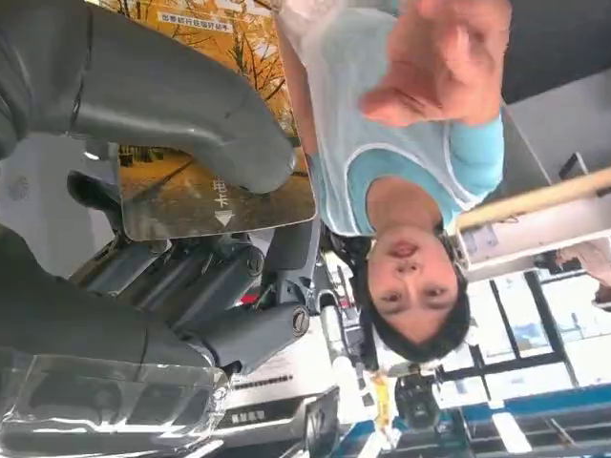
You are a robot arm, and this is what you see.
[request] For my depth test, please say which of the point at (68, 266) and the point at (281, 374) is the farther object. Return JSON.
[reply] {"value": "point at (281, 374)"}
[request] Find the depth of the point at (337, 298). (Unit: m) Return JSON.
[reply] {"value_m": 1.96}
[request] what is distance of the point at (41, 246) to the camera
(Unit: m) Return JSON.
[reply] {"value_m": 1.26}
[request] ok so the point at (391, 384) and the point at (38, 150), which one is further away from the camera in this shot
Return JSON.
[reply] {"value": "point at (391, 384)"}
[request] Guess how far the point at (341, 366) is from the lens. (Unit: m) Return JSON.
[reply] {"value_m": 1.88}
